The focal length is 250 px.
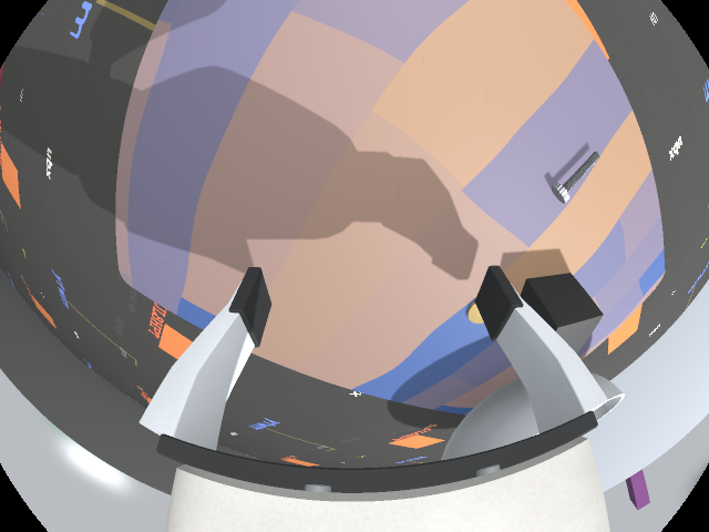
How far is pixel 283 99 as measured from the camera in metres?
0.073

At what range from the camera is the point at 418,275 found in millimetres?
116

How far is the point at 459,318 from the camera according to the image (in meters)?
0.133

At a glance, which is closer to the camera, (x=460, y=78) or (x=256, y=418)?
(x=460, y=78)

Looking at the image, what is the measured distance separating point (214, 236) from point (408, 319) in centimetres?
10.8

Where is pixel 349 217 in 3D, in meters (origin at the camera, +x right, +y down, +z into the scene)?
(-0.002, -0.019, 0.100)

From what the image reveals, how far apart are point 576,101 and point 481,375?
0.637 ft

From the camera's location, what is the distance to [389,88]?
0.230ft

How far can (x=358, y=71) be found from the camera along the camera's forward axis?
0.219ft

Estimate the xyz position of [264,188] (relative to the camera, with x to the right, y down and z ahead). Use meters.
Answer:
(-0.036, -0.031, 0.093)

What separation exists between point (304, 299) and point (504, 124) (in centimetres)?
12.1

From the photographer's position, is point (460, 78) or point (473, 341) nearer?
point (460, 78)

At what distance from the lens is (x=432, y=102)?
0.236ft

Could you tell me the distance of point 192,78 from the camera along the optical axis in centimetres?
6.4

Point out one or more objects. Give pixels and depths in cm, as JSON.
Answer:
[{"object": "cube", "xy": [563, 307], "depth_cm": 9.4}, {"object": "bolt", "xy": [563, 190], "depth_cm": 7.8}]

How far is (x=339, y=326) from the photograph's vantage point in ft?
0.453

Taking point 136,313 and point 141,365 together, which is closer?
point 136,313
